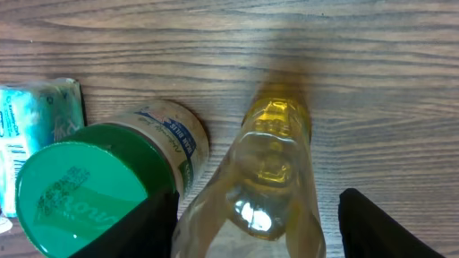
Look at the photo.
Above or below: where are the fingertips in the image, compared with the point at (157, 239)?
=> Above
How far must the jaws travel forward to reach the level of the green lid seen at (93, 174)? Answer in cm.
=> 2.5 centimeters
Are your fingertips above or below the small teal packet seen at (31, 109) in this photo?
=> Below
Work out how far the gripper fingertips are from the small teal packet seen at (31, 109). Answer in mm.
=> 153 millimeters
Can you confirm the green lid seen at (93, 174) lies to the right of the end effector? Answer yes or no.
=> No
